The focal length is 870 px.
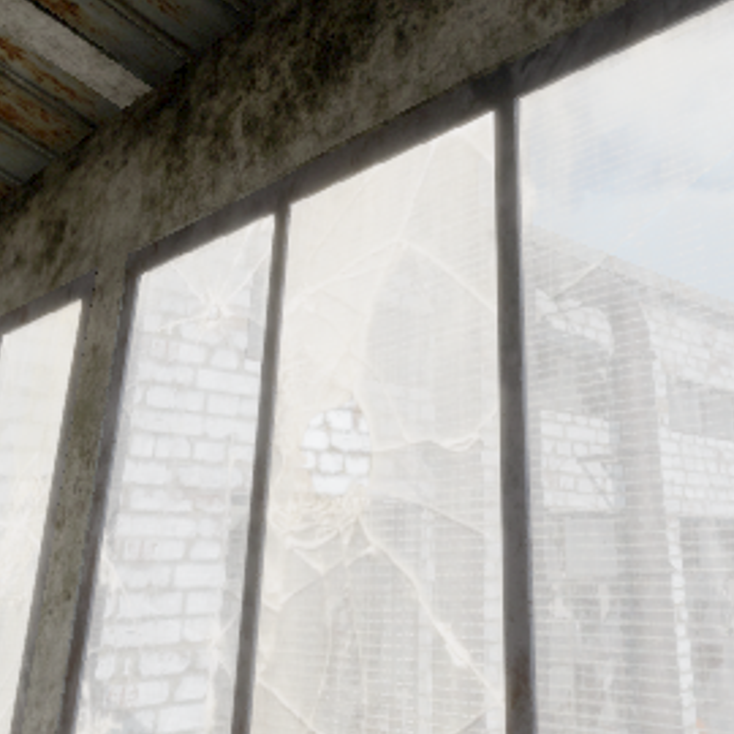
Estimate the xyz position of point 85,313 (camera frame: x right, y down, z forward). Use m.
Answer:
(-0.84, -0.19, 2.84)

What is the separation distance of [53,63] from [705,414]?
1142 inches

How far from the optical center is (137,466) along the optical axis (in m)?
9.56

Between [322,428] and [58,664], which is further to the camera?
[322,428]

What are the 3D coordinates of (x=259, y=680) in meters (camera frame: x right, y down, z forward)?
(-0.19, 0.58, 1.87)

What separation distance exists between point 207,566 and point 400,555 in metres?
3.90

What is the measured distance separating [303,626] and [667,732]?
3663 centimetres

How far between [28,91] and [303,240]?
27.0ft

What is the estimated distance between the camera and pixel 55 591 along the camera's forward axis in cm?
261

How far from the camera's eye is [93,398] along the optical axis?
2.67 meters

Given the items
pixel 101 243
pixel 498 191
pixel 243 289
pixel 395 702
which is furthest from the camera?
pixel 395 702

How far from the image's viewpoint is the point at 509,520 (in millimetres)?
1389

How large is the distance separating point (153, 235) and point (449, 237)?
9048 millimetres

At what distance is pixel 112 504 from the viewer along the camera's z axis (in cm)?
251

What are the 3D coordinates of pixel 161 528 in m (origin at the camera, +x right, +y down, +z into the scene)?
(-1.97, 1.51, 9.65)

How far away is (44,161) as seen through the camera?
345 centimetres

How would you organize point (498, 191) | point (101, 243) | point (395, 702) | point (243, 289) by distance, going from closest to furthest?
point (498, 191) → point (101, 243) → point (243, 289) → point (395, 702)

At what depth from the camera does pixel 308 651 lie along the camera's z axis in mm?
47472

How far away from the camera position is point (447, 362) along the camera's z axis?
11.0 meters

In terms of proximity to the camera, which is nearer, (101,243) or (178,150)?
(178,150)

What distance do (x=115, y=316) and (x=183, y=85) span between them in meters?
0.71

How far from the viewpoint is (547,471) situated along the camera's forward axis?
1359cm
